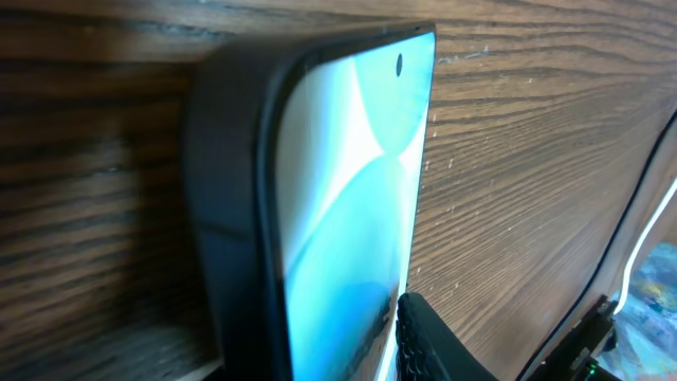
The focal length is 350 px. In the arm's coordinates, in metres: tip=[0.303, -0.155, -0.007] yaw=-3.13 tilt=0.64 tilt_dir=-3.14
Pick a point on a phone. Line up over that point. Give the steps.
Phone: pixel (307, 116)
Spot straight below the gripper: (335, 312)
Gap right in the image ≈ -0.012 m
Gap up in the image ≈ 0.058 m
Image right, in the arm's axes = (cos(yaw), sin(yaw)) = (cos(-3.13), sin(-3.13)) = (-1.000, -0.012)
Image up, in the arm's axes = (-sin(yaw), cos(yaw)) = (0.012, -1.000)
Move = gap right * image right + gap up * image up = -0.012 * (-1.000, -0.012) + 0.058 * (0.012, -1.000) = (0.013, -0.058) m
Target = tip + move = (0.303, -0.155) + (0.013, -0.058) = (0.316, -0.213) m
Length of the move = sqrt(0.013^2 + (-0.058)^2) = 0.059 m
Lined up already (within 0.02 m)? 0.059 >= 0.02, so no
